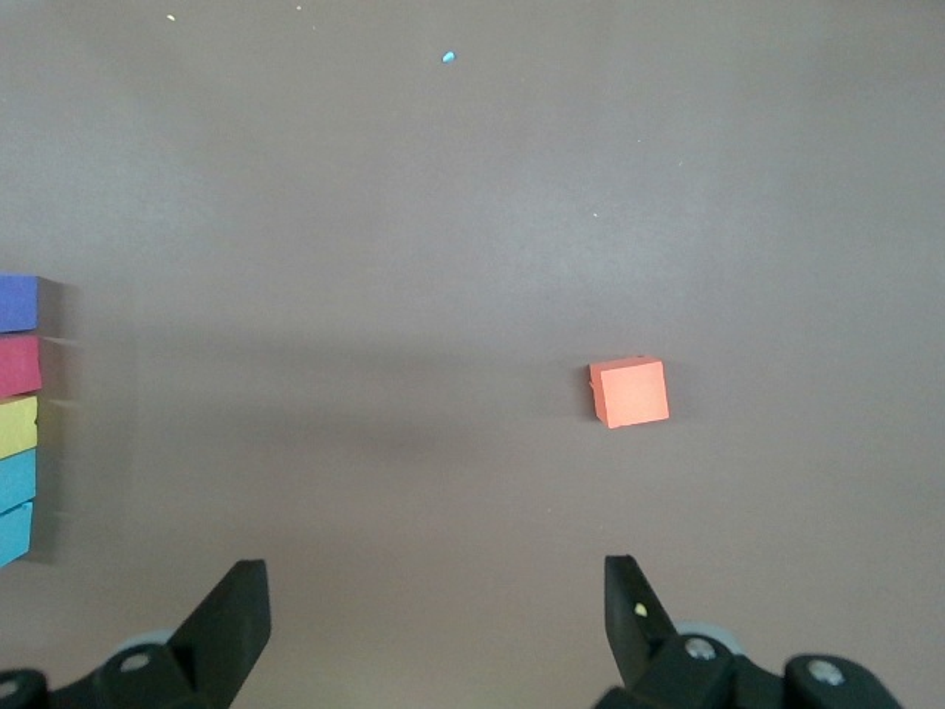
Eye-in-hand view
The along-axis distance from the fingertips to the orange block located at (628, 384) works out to 39.9 centimetres.
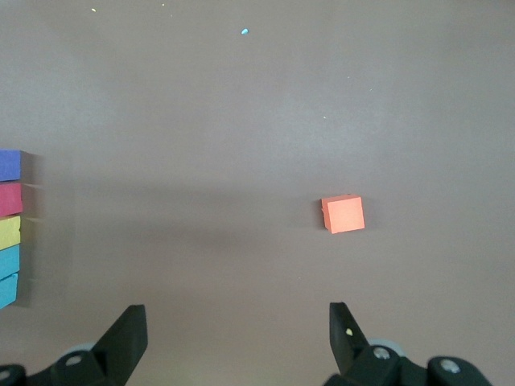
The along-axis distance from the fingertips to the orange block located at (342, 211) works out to 39.9 centimetres.
